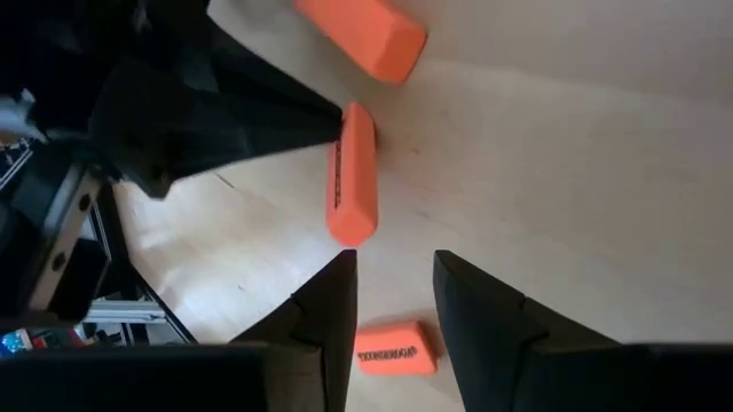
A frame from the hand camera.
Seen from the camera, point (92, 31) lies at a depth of 12.0cm.
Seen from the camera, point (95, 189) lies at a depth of 13.0cm.
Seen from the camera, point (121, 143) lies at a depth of 11.7cm.
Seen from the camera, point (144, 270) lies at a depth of 48.5cm.
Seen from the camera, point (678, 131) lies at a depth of 8.9cm.
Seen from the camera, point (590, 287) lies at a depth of 11.4cm.
